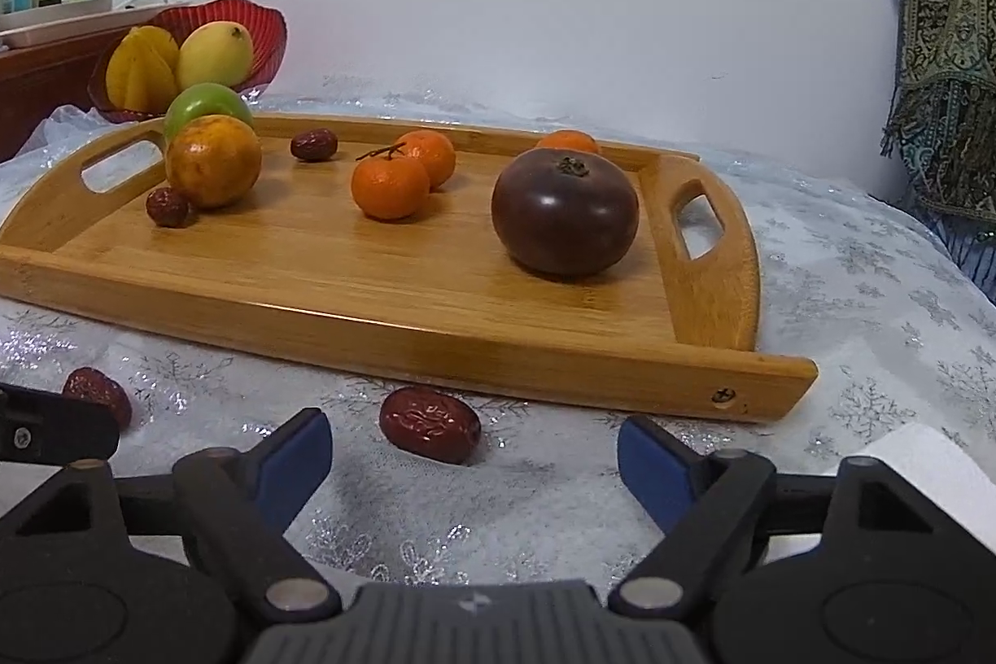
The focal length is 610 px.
The wooden tray @ (287, 274) sits 25.2 centimetres from the camera.
The dark round fruit @ (563, 208) sits 24.3 centimetres from the camera.
The dark purple fruit @ (423, 421) sits 17.2 centimetres from the camera.
A gripper closing on the dark purple fruit @ (423, 421) needs an opening of about 1.9 centimetres.
The real-world length of the dark purple fruit @ (423, 421) comes to approximately 3.1 centimetres.
The distance from the dark purple fruit @ (423, 421) to the dark round fruit @ (563, 208) is 11.1 centimetres.
The physical width of the dark round fruit @ (563, 208) comes out to 6.3 centimetres.
